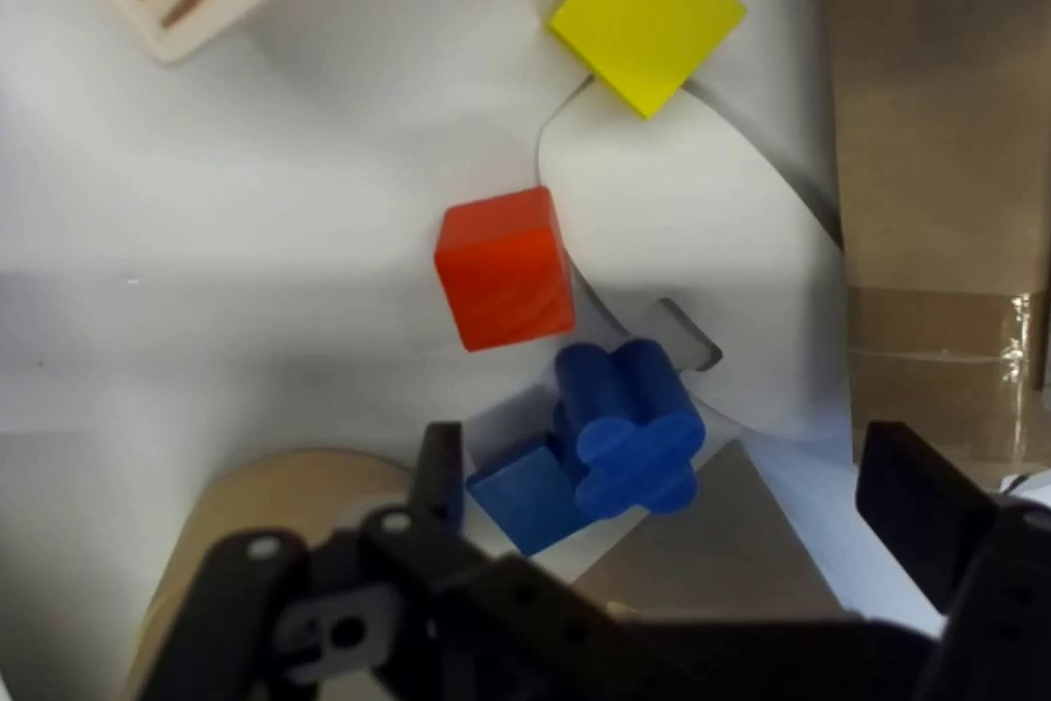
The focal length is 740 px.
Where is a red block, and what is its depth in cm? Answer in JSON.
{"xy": [510, 283], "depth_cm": 17.7}
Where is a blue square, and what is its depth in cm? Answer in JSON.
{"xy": [530, 501], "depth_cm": 22.7}
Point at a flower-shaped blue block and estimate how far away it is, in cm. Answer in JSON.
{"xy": [640, 467], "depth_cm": 19.4}
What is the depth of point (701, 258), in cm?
21.3
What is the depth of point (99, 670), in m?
0.265
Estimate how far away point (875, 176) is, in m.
0.183
